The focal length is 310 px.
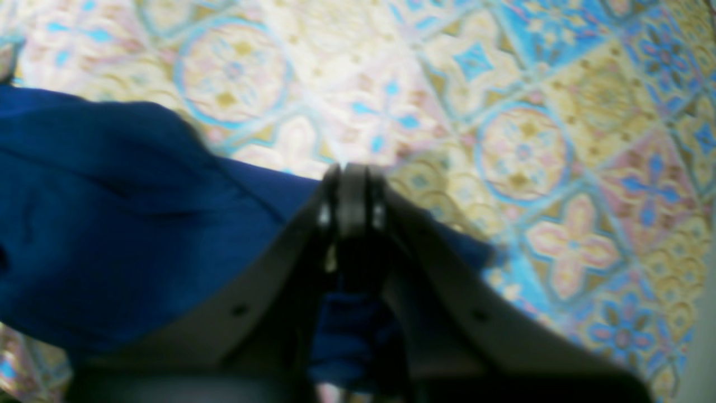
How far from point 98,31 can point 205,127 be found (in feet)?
0.352

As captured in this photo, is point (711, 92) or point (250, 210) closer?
point (250, 210)

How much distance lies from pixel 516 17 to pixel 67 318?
0.418 meters

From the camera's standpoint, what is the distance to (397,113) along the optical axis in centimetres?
25.0

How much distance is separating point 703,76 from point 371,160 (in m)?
0.346

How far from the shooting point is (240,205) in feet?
0.740

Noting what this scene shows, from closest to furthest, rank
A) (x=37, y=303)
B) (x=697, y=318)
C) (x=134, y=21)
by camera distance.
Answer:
(x=37, y=303), (x=134, y=21), (x=697, y=318)

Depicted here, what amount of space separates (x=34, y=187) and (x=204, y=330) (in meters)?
0.242

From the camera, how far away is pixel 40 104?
0.690 ft

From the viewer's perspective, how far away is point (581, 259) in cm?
26.3

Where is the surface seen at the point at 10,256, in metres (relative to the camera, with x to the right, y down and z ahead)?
(-0.224, 0.035, 0.194)

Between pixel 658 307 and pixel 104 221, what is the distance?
455 mm

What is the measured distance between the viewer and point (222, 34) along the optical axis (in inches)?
9.41

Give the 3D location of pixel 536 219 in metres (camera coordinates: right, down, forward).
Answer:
(0.151, 0.015, 0.260)

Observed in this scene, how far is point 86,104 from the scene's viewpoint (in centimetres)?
21.0

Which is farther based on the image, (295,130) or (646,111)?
(646,111)

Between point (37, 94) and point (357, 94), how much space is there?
23.0 cm

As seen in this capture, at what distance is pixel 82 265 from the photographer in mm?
204

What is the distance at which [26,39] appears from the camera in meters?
0.221

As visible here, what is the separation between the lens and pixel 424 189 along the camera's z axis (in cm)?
24.8

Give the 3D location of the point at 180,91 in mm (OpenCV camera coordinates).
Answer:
(-135, -84, 232)

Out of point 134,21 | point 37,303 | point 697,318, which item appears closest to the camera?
point 37,303

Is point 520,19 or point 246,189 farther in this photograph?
point 520,19
